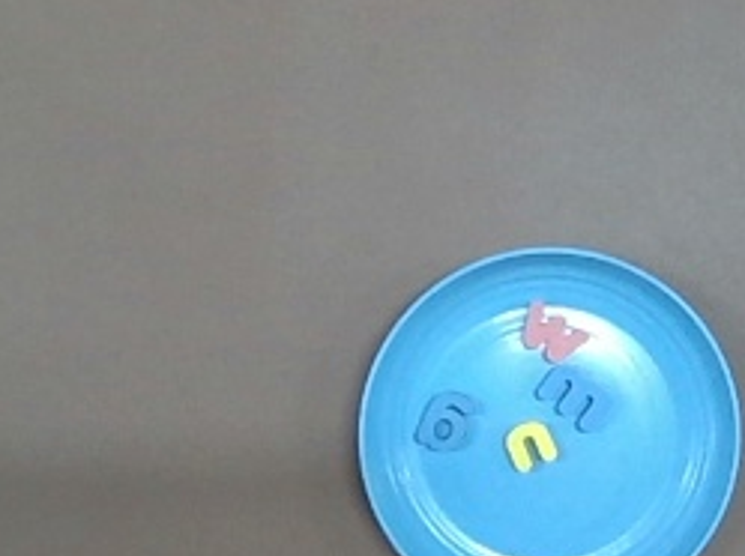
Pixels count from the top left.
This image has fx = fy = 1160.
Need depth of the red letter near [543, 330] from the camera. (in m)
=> 0.611 metres
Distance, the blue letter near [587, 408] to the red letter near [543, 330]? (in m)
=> 0.048 metres
